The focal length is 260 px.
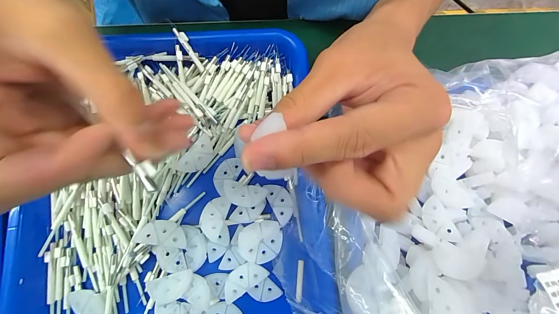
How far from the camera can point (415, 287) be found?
188mm

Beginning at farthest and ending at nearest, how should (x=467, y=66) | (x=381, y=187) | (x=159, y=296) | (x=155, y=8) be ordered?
1. (x=155, y=8)
2. (x=467, y=66)
3. (x=159, y=296)
4. (x=381, y=187)

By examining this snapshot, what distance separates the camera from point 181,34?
0.23 m

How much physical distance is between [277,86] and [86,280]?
0.24 meters

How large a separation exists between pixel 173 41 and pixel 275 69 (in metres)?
0.10

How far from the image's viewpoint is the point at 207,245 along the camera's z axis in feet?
0.71

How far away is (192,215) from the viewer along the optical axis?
229 millimetres

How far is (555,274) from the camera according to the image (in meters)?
0.14

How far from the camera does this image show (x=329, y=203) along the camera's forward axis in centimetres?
20.4

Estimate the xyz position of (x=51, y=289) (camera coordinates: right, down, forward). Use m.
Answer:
(-0.187, 0.109, 0.209)

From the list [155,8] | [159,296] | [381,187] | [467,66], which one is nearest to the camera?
[381,187]

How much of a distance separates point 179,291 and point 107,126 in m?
0.15

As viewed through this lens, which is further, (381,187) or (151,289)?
(151,289)

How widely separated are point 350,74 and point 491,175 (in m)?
0.17

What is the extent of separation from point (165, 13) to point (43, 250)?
0.782 feet

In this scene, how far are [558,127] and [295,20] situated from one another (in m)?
0.26

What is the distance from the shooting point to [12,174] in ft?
0.29

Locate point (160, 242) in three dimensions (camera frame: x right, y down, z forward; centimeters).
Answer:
(-9.5, 6.8, 20.4)

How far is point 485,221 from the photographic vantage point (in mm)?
217

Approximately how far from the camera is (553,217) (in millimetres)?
218

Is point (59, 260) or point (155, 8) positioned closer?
point (59, 260)

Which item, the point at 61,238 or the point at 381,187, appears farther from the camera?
the point at 61,238

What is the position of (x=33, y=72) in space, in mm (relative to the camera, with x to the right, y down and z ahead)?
(-101, -35, 105)
